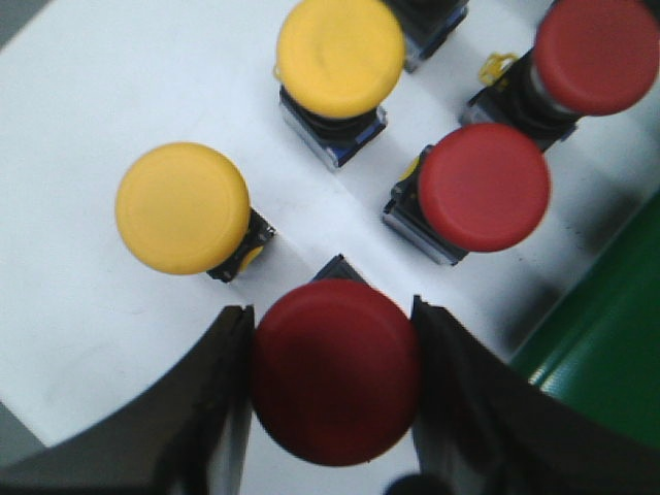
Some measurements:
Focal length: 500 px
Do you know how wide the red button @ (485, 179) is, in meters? 0.037
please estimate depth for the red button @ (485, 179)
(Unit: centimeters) 14.7
